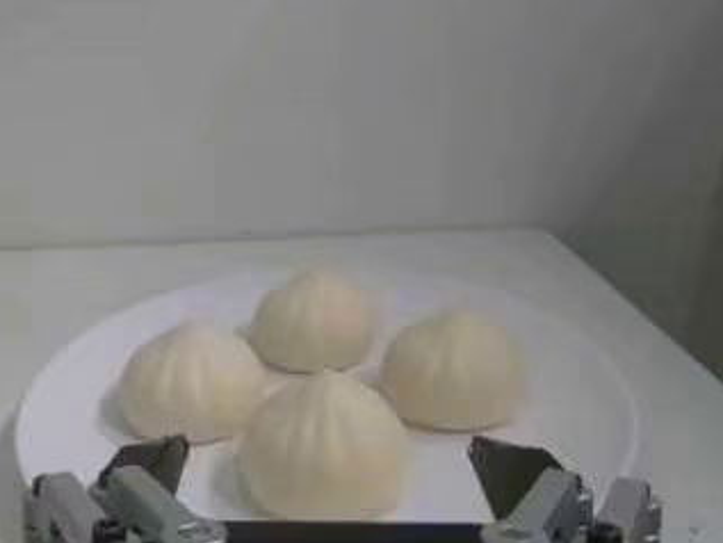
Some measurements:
depth to point (379, 277) ... 59.7 centimetres
camera-to-point (420, 416) distance ... 39.5 centimetres
proximity winner point (302, 462) vs point (496, 227) ... point (302, 462)
point (3, 334) vs point (461, 318) closest ... point (461, 318)
point (402, 83) camera depth ... 67.0 centimetres
